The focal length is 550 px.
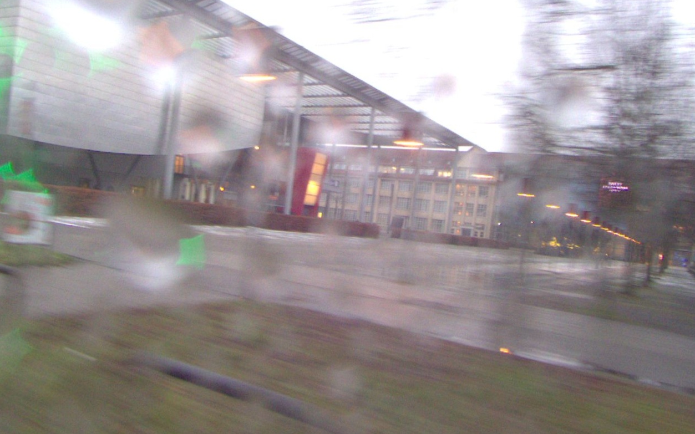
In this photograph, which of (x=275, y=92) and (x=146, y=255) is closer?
(x=275, y=92)

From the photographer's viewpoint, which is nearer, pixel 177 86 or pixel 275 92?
pixel 275 92

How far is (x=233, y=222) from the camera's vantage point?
118 ft

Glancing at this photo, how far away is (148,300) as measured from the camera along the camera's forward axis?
7.72m

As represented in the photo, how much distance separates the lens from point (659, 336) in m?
9.20

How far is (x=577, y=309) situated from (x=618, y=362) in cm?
441

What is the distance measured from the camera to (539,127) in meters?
5.04

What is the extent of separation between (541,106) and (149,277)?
7.48 m

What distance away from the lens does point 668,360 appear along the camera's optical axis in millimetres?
7460

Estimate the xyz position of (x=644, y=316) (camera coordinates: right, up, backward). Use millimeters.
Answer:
(6342, -2048, -11659)

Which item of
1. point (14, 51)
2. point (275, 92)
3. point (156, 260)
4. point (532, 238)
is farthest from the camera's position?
point (14, 51)

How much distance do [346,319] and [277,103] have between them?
3174 mm

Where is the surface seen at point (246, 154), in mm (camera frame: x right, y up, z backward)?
(-11214, 6710, -60960)

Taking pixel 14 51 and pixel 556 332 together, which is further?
pixel 14 51

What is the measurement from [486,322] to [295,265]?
6.52m

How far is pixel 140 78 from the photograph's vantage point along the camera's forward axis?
137ft

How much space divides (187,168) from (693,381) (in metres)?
64.3

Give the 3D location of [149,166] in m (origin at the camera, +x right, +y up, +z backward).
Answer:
(-22.11, 5.41, -61.18)

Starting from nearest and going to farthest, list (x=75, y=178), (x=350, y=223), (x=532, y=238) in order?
(x=532, y=238) < (x=350, y=223) < (x=75, y=178)

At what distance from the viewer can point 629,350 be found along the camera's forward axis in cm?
784

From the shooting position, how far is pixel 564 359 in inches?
271

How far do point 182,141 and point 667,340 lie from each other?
140ft

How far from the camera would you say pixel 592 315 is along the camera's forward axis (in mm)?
10740
